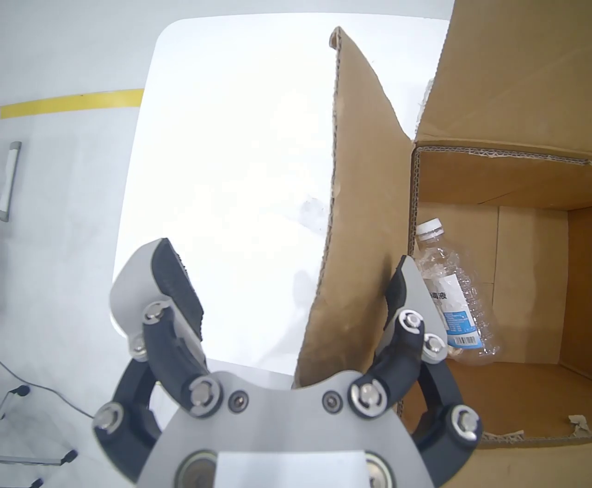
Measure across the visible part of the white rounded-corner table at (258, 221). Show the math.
True size ≈ 59.2 cm
Opposite edges: (227, 361), (306, 13)
Size in pixels = √((306 − 227)² + (361 − 13)²) = 357 px
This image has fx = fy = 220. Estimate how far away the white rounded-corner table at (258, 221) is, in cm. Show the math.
Distance from the camera = focal length × true size ÷ size in pixels = 220 × 59.2 ÷ 357 = 36.5 cm
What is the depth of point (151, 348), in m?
0.070
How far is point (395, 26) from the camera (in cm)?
33.0
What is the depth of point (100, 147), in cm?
109.9
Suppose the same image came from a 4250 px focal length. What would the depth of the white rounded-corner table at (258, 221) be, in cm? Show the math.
Distance from the camera = focal length × true size ÷ size in pixels = 4250 × 59.2 ÷ 357 = 704.8 cm
